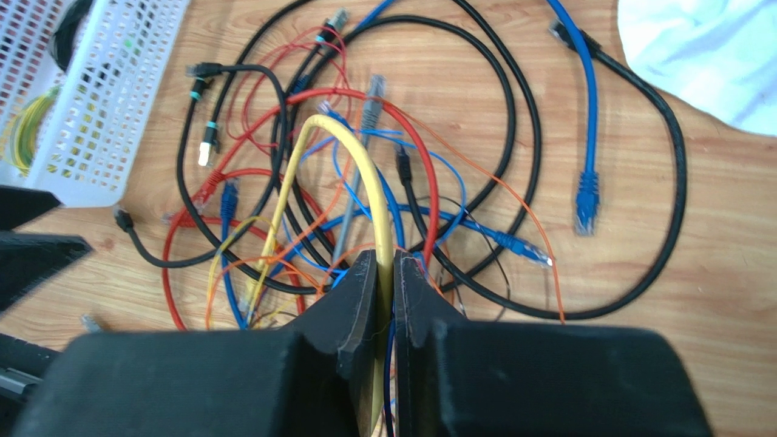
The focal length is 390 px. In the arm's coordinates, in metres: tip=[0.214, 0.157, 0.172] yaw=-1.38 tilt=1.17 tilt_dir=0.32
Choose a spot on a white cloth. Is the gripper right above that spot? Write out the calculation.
White cloth: at (700, 43)
Going straight down, the gripper lands at: (446, 293)
Gap right in the image: about 0.175 m
Gap up in the image: about 0.147 m
Image right, in the arm's axes = (cos(yaw), sin(yaw)) = (cos(-1.38), sin(-1.38)) = (0.190, -0.982)
Image up, in the arm's axes = (-sin(yaw), cos(yaw)) = (0.982, 0.190)
Move = gap right * image right + gap up * image up = 0.175 * (0.190, -0.982) + 0.147 * (0.982, 0.190) = (0.178, -0.144) m
Target = tip + move = (0.214, 0.157) + (0.178, -0.144) = (0.392, 0.013) m
Length of the move = sqrt(0.178^2 + (-0.144)^2) = 0.229 m
Lined up (within 0.02 m)? 0.229 >= 0.02, so no
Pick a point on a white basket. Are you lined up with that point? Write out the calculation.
White basket: at (90, 132)
Going straight down, the gripper lands at: (446, 293)
Gap right in the image: about -0.302 m
Gap up in the image: about 0.146 m
Image right, in the arm's axes = (cos(yaw), sin(yaw)) = (cos(-1.38), sin(-1.38)) = (0.190, -0.982)
Image up, in the arm's axes = (-sin(yaw), cos(yaw)) = (0.982, 0.190)
Move = gap right * image right + gap up * image up = -0.302 * (0.190, -0.982) + 0.146 * (0.982, 0.190) = (0.086, 0.324) m
Target = tip + move = (0.214, 0.157) + (0.086, 0.324) = (0.300, 0.481) m
Length of the move = sqrt(0.086^2 + 0.324^2) = 0.335 m
Lined up (within 0.02 m)? 0.335 >= 0.02, so no
